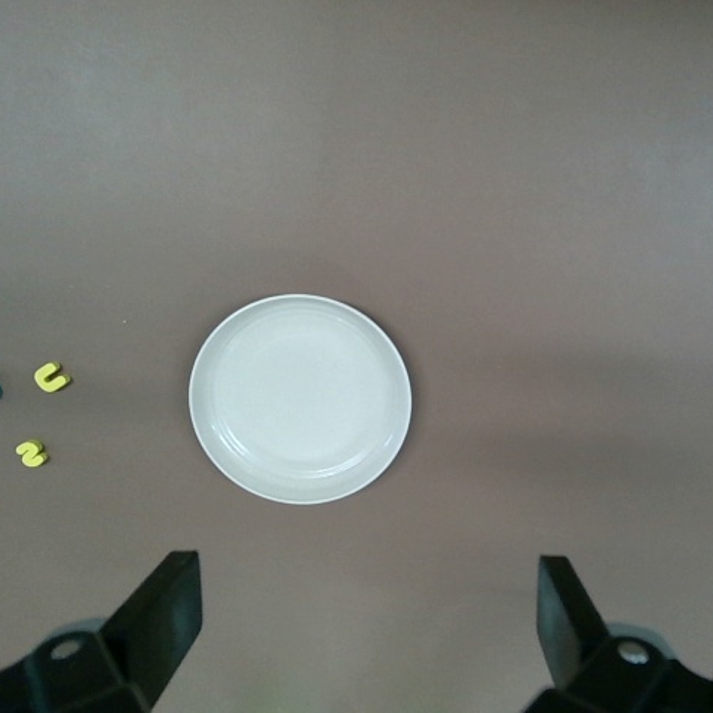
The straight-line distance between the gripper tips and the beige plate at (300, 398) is 39 centimetres.
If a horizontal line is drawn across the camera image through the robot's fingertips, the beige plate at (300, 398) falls above it.
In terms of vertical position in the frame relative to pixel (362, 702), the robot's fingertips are further up.
